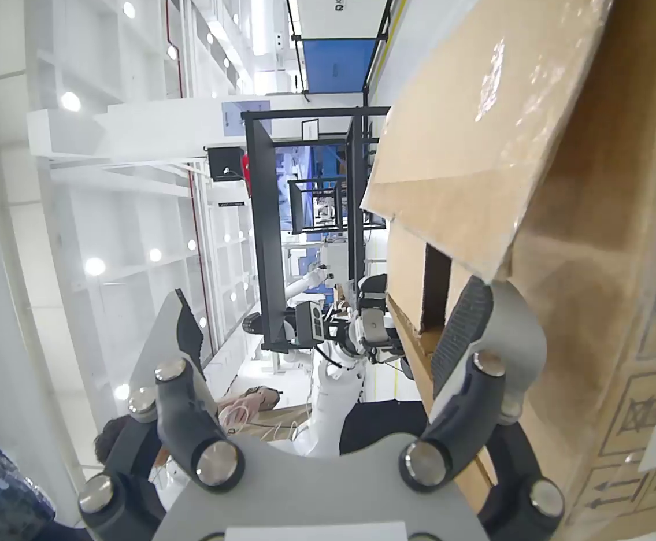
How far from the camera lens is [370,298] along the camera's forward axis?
1.410 ft

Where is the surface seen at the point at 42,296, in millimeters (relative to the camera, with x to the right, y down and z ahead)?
(-3136, 300, 3046)

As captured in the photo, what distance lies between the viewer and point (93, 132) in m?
3.24

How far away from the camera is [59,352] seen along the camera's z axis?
3062 mm

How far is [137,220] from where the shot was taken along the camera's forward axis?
4.41 metres

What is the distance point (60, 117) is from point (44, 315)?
219.7 centimetres

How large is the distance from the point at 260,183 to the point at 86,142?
373.6 cm

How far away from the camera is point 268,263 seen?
95.3 cm

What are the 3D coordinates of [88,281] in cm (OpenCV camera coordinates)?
(-306.3, 15.0, 360.5)

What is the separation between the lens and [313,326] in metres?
0.43

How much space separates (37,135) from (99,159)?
0.61 metres

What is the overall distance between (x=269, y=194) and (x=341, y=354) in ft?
2.15

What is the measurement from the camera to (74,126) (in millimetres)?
3079

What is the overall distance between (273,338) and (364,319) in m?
0.61

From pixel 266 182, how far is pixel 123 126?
11.086 feet

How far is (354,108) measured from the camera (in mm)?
803

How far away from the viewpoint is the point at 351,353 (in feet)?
1.60

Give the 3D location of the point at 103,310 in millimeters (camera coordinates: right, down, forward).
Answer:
(-2988, 547, 3786)
